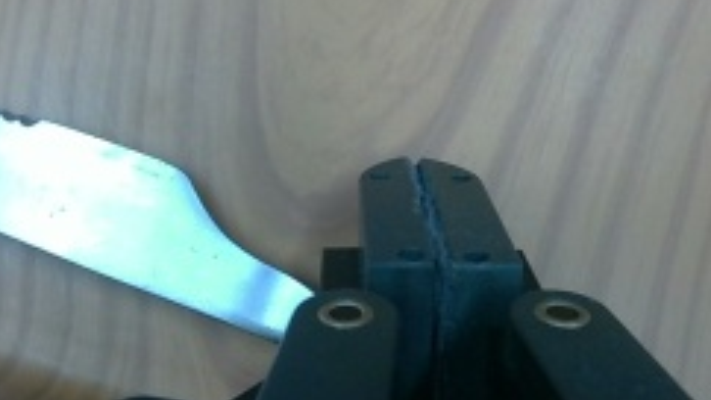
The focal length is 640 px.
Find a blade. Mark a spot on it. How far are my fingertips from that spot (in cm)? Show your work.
Where the fingertips would meet: at (398, 213), depth ≈ 10.8 cm
Blade: at (66, 189), depth ≈ 11.1 cm
Forward = object depth − fingertip depth = 11.1 − 10.8 = 0.3 cm
Right of the fingertips ≈ -5.8 cm
Down from the fingertips ≈ -0.4 cm
Total distance = √(forward² + right² + down²) = √(0.3² + (-5.8)² + (-0.4)²) = 5.8 cm
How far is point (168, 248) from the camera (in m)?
0.111
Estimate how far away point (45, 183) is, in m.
0.111
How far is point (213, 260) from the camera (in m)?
0.111
